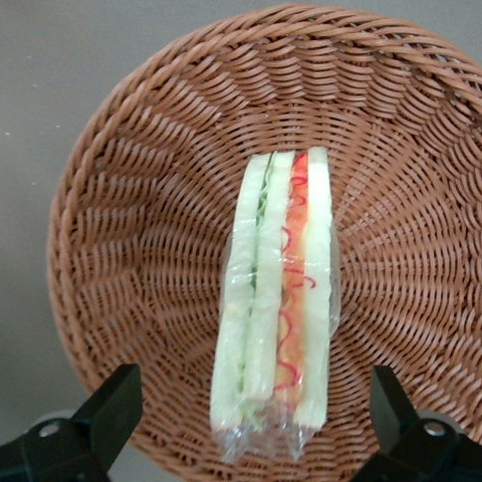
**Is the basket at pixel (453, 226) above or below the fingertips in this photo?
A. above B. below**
A. above

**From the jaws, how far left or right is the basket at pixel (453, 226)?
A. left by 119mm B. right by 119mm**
B. right by 119mm

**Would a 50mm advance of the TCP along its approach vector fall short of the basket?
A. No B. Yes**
B. Yes

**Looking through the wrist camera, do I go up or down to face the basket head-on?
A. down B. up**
B. up

